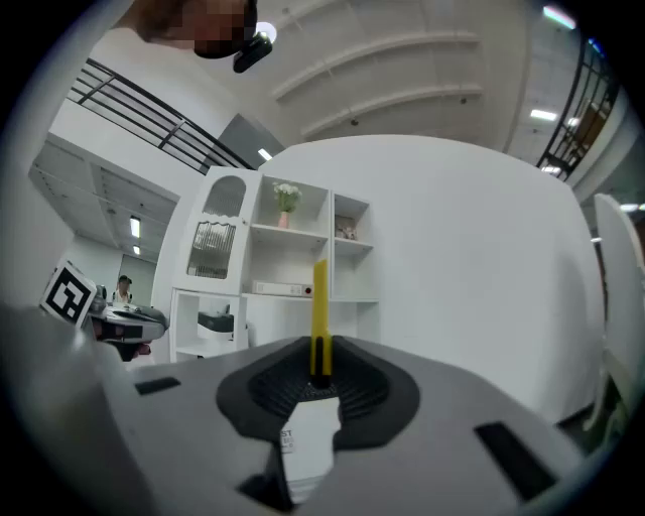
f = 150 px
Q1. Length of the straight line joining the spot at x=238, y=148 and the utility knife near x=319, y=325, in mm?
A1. Around 3818 mm.

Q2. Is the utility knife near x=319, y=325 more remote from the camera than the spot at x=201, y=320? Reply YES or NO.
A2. NO.

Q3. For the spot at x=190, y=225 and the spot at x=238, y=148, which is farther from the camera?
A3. The spot at x=238, y=148.

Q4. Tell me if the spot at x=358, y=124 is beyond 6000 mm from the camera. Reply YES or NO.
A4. NO.

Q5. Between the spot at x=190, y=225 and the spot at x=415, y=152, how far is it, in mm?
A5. Around 1786 mm.

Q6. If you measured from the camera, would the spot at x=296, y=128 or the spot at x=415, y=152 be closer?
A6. The spot at x=415, y=152.

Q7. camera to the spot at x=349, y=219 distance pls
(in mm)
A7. Around 1104 mm.

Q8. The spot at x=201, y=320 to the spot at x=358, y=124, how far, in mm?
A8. Around 5155 mm.

